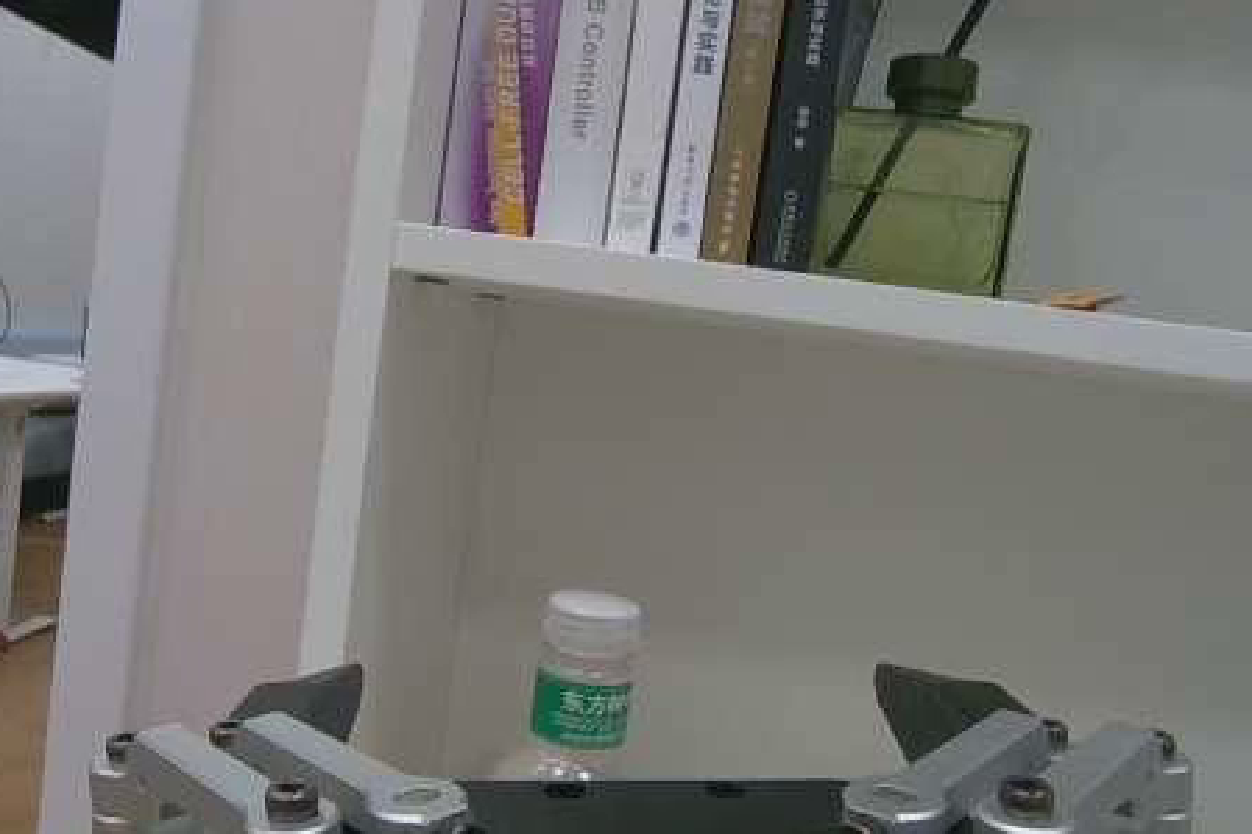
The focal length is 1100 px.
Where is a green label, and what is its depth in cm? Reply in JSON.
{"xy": [575, 712], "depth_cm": 44.0}
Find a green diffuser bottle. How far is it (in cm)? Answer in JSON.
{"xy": [924, 179], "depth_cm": 49.9}
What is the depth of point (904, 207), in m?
0.502
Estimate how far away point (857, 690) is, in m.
0.642
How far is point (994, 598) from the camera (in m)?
0.633
